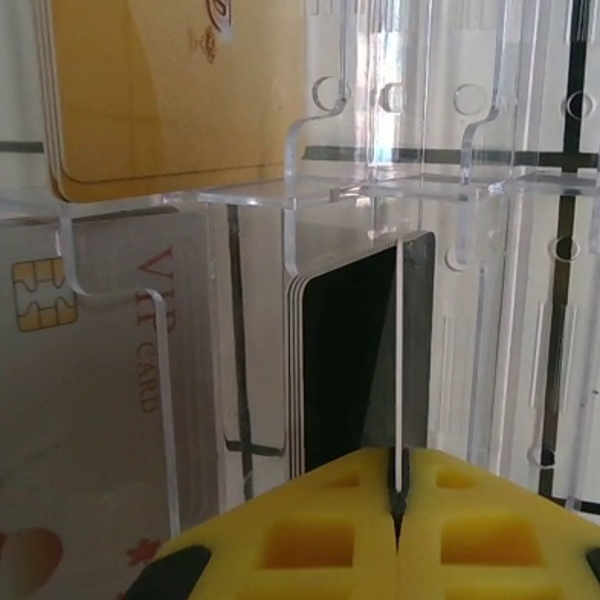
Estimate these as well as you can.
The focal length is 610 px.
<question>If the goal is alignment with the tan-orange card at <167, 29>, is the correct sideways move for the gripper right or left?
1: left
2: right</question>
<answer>1: left</answer>
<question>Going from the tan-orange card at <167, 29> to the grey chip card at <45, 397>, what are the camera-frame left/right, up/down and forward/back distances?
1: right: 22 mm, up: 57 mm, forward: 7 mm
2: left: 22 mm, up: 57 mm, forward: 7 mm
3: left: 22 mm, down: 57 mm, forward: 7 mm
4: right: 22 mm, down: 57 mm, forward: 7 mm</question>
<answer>3: left: 22 mm, down: 57 mm, forward: 7 mm</answer>
